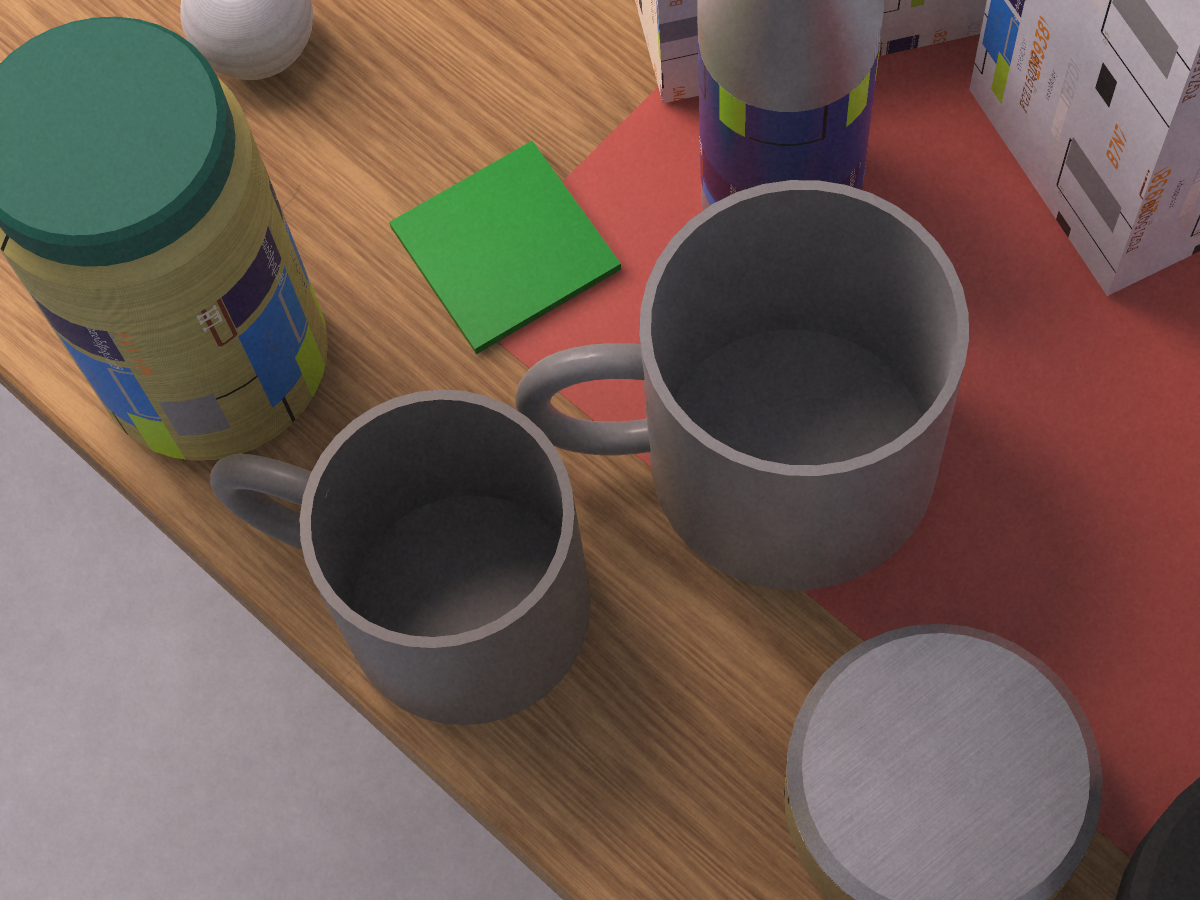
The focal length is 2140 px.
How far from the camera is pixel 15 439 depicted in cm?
149.8

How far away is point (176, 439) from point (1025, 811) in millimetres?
269

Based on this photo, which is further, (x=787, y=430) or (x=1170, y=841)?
(x=787, y=430)

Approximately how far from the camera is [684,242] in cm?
58.0

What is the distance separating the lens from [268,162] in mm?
702

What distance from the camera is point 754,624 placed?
0.632 meters

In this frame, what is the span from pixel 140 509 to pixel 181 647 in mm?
773

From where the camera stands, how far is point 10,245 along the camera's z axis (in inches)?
21.73

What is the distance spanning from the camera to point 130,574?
4.772 ft

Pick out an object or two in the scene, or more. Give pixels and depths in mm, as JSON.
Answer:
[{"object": "mug", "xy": [784, 377], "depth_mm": 657}]

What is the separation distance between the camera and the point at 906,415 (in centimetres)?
65.0

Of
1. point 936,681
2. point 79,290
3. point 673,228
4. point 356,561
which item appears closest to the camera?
point 79,290

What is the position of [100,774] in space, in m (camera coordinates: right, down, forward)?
(-0.327, 0.212, 1.402)

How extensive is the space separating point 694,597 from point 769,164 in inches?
5.09

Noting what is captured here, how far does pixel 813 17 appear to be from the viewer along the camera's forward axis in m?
0.564

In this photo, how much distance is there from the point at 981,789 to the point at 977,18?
26.2 centimetres

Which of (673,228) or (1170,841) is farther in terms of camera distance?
(673,228)

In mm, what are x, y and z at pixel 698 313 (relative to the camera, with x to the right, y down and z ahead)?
(29, -40, 628)
